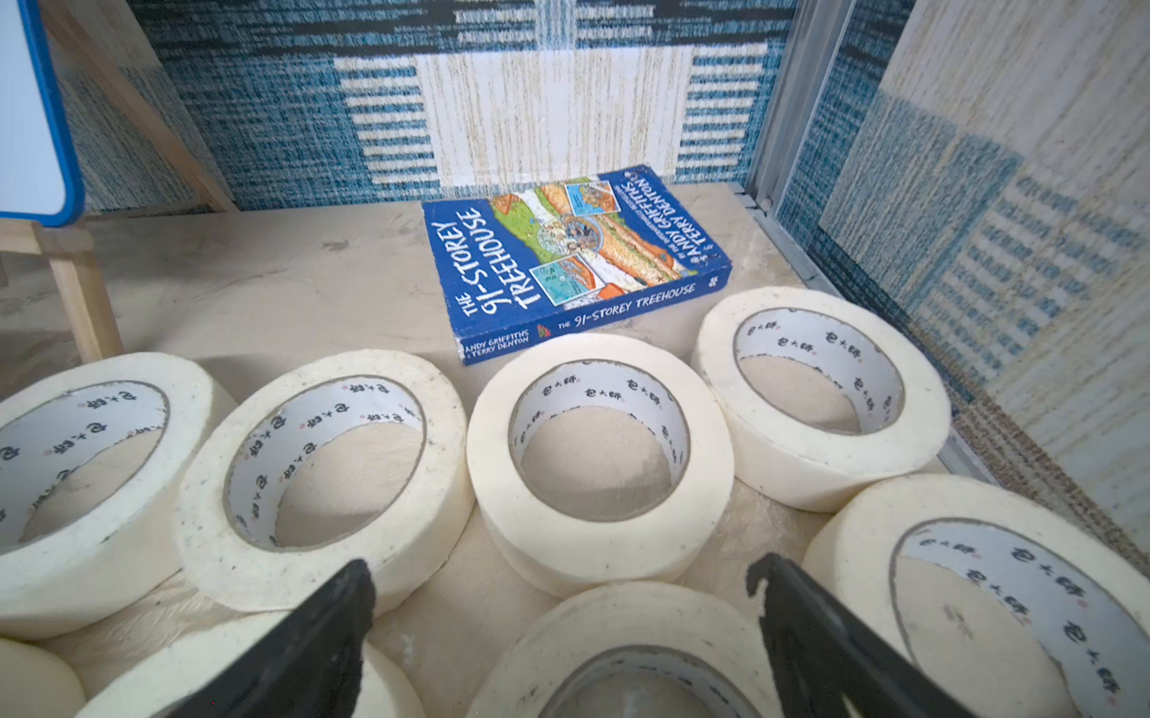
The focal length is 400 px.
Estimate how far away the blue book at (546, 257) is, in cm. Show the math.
Physical size: about 19.6 cm
Opposite edges: (441, 284), (695, 220)
Size in the image = sqrt((695 - 441)^2 + (284 - 220)^2) = 262 px
Distance from the camera = focal length * physical size / size in the image = 400 * 19.6 / 262 = 29.9 cm
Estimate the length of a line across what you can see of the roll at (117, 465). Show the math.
Physical size: about 11.7 cm
Opposite edges: (117, 356), (117, 610)
Size in the image = 610 - 356 = 254 px
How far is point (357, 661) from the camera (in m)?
0.09
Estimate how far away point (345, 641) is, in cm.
8.4
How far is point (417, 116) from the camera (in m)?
0.39
